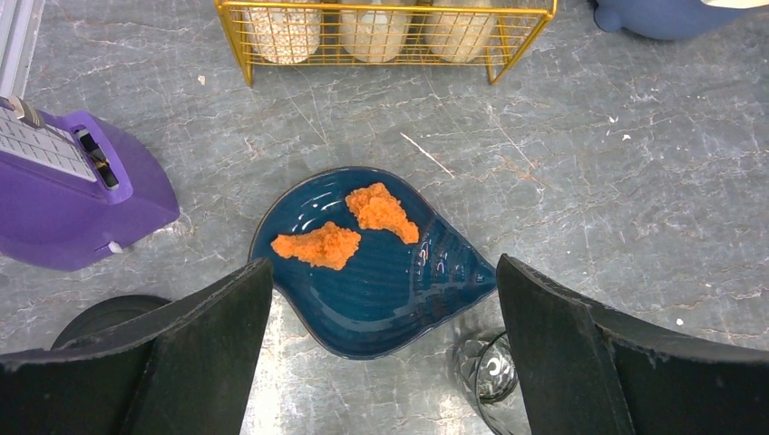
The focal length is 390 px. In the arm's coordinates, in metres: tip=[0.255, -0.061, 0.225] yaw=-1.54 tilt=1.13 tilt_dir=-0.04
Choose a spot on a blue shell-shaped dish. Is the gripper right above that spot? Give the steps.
Blue shell-shaped dish: pixel (372, 305)
Going straight down, the gripper lands at: (356, 296)
Offset right in the picture: about 0.014 m
Offset up in the picture: about -0.008 m
Picture right, in the arm's axes = (cos(yaw), sin(yaw)) = (cos(-1.54), sin(-1.54)) = (0.031, -1.000)
Picture up, in the arm's axes = (-sin(yaw), cos(yaw)) = (1.000, 0.031)
Move = offset right * picture right + offset up * picture up = 0.014 * (0.031, -1.000) + (-0.008) * (1.000, 0.031) = (-0.008, -0.014) m
New position = tip + move = (0.255, -0.061) + (-0.008, -0.014) = (0.247, -0.075) m
Distance to move = sqrt((-0.008)^2 + (-0.014)^2) = 0.016 m
Lined up (within 0.02 m)? 0.016 < 0.02, so yes
